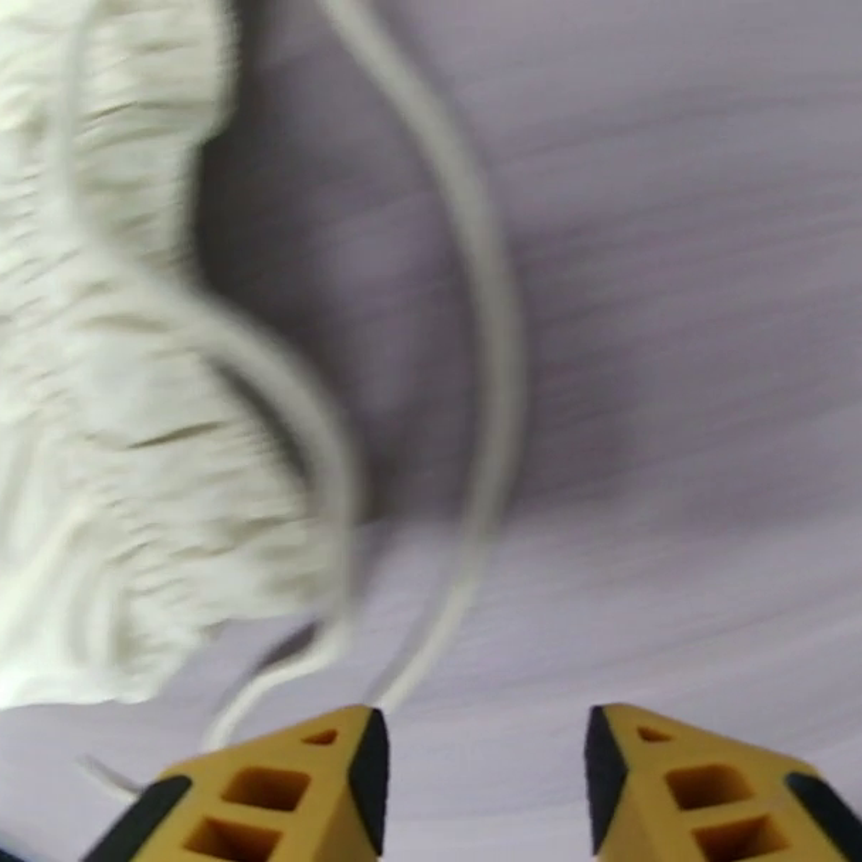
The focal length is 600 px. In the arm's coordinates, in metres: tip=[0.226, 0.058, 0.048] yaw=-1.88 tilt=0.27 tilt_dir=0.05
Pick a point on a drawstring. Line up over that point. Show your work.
Drawstring: at (492, 356)
Going straight down, the gripper lands at: (527, 618)
Offset right in the image: about -0.008 m
Offset up in the image: about 0.056 m
Image right, in the arm's axes = (cos(yaw), sin(yaw)) = (cos(-1.88), sin(-1.88)) = (-0.304, -0.953)
Image up, in the arm's axes = (-sin(yaw), cos(yaw)) = (0.953, -0.304)
Move = offset right * image right + offset up * image up = -0.008 * (-0.304, -0.953) + 0.056 * (0.953, -0.304) = (0.056, -0.009) m
New position = tip + move = (0.226, 0.058) + (0.056, -0.009) = (0.282, 0.049) m
Length of the move = sqrt(0.056^2 + (-0.009)^2) = 0.057 m
Lined up before the move (within 0.02 m)? 0.057 >= 0.02, so no
